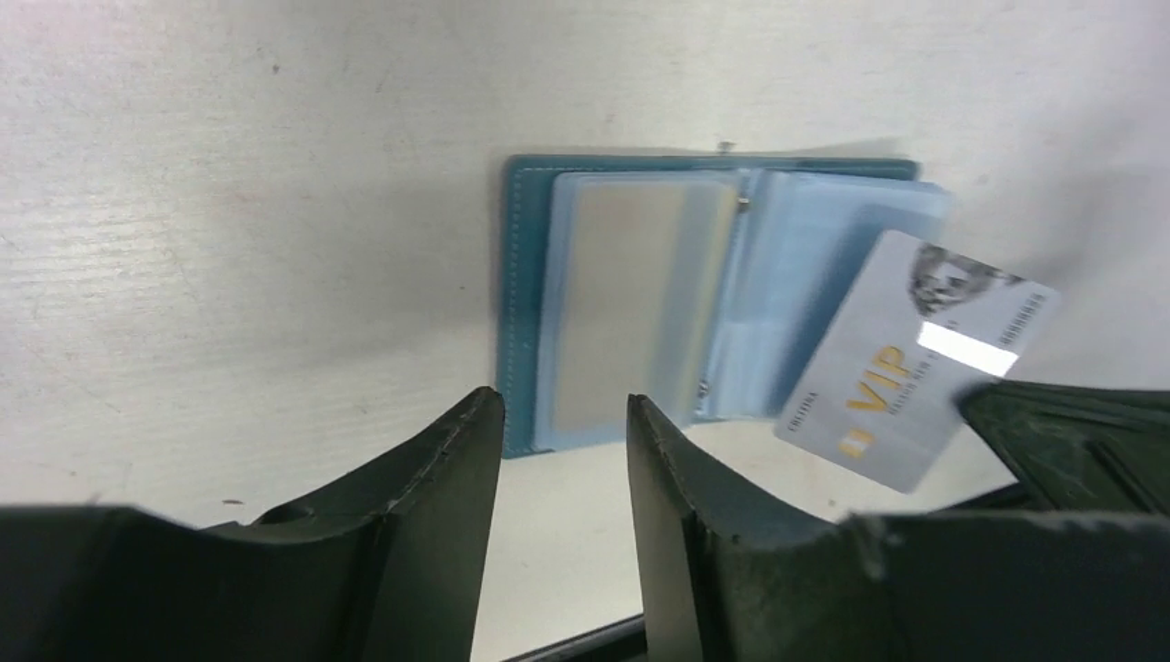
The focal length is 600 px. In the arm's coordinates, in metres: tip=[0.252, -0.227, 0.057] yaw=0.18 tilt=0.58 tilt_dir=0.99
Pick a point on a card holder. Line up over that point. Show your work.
Card holder: at (522, 302)
Spot straight below the gripper: (507, 331)
Offset right in the picture ≈ 0.005 m
Offset up in the picture ≈ 0.008 m
Picture right, in the arm's axes = (cos(yaw), sin(yaw)) = (cos(0.18), sin(0.18)) = (0.984, 0.179)
Picture up, in the arm's axes = (-sin(yaw), cos(yaw)) = (-0.179, 0.984)
Move = offset right · picture right + offset up · picture up = 0.005 · (0.984, 0.179) + 0.008 · (-0.179, 0.984) = (0.003, 0.009) m
New position = tip + move = (0.252, -0.227) + (0.003, 0.009) = (0.255, -0.218) m
Length of the move = √(0.003² + 0.009²) = 0.009 m
Lined up already (within 0.02 m)? 0.009 < 0.02, so yes
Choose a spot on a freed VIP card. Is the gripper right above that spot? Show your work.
Freed VIP card: at (904, 364)
Spot straight below the gripper: (507, 331)
Offset right in the picture ≈ 0.124 m
Offset up in the picture ≈ -0.016 m
Picture right, in the arm's axes = (cos(yaw), sin(yaw)) = (cos(0.18), sin(0.18)) = (0.984, 0.179)
Picture up, in the arm's axes = (-sin(yaw), cos(yaw)) = (-0.179, 0.984)
Move = offset right · picture right + offset up · picture up = 0.124 · (0.984, 0.179) + (-0.016) · (-0.179, 0.984) = (0.125, 0.006) m
New position = tip + move = (0.252, -0.227) + (0.125, 0.006) = (0.377, -0.221) m
Length of the move = √(0.125² + 0.006²) = 0.125 m
Lined up (within 0.02 m)? 0.125 ≥ 0.02, so no
